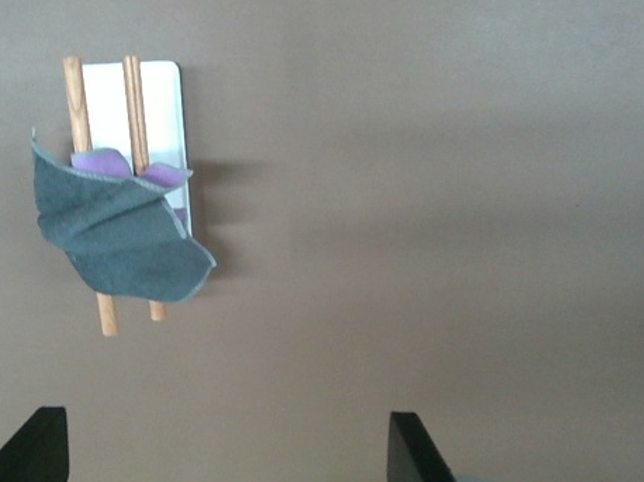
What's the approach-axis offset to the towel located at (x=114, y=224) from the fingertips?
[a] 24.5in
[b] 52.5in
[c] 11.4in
c
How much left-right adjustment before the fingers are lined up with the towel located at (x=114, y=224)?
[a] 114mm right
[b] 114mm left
b
